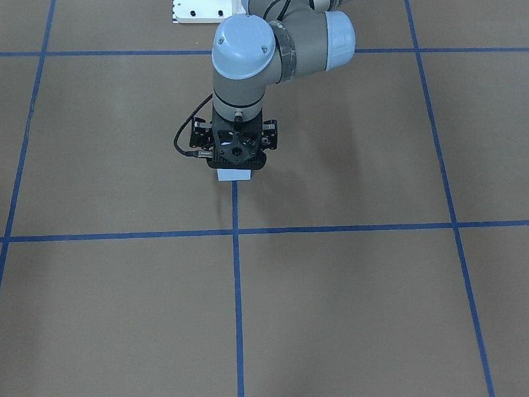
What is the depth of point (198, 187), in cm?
86.6
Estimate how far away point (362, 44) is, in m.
1.023
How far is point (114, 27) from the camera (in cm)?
101.0
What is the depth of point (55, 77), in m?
0.944
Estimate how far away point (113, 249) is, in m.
0.811
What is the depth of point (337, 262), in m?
0.818
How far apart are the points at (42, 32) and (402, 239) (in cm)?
85.1
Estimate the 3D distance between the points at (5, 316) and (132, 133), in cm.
38.1
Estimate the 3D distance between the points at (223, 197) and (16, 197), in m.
0.373
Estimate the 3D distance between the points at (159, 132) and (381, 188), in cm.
44.1
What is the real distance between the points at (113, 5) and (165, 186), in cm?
45.3
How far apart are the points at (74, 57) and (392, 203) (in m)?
0.707
